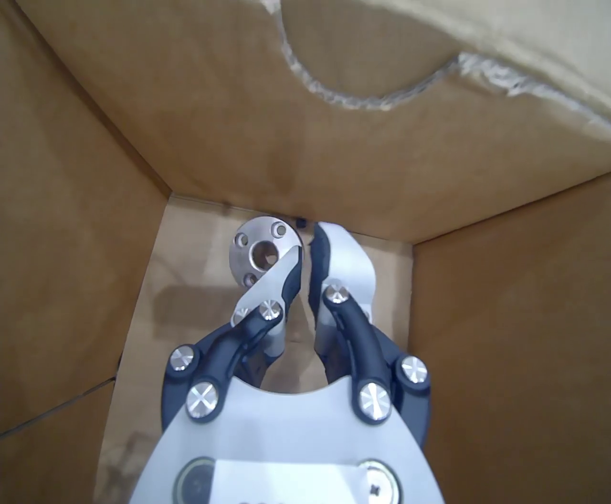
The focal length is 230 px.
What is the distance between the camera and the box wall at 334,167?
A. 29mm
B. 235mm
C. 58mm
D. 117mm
D

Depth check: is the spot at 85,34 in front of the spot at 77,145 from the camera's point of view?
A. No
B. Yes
B

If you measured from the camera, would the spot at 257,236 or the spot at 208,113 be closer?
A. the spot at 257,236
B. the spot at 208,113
B

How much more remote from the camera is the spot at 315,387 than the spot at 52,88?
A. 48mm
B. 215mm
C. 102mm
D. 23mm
C

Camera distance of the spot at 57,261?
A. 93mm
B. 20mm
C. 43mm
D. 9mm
A

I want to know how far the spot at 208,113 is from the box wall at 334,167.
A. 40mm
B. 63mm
B

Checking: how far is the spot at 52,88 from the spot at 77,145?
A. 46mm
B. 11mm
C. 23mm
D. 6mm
C

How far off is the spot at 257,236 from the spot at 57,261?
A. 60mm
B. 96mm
B

